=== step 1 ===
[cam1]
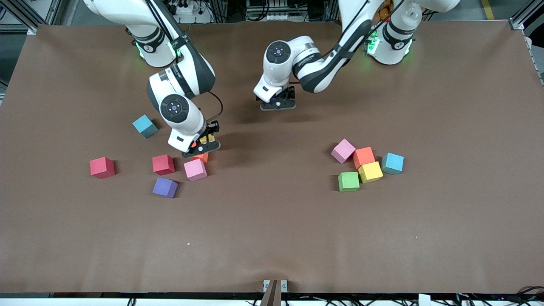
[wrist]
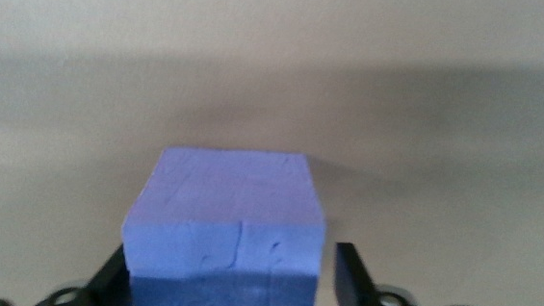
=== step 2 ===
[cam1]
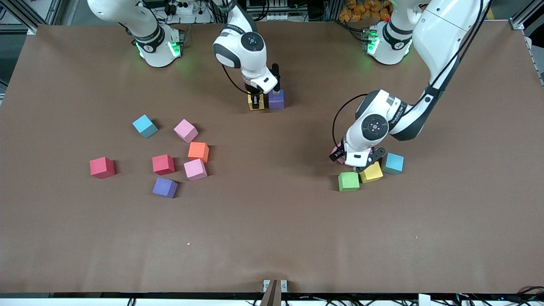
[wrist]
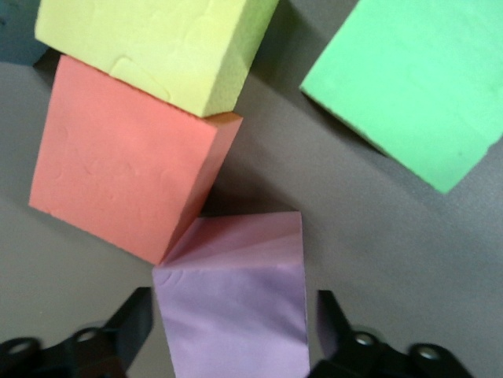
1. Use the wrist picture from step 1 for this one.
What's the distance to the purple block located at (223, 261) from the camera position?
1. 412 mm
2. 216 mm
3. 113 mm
3
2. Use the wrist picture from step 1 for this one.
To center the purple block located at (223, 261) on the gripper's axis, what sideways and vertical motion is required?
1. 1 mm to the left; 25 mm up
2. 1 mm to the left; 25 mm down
1
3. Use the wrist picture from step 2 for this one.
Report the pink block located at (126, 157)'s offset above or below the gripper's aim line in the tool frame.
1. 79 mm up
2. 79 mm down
1
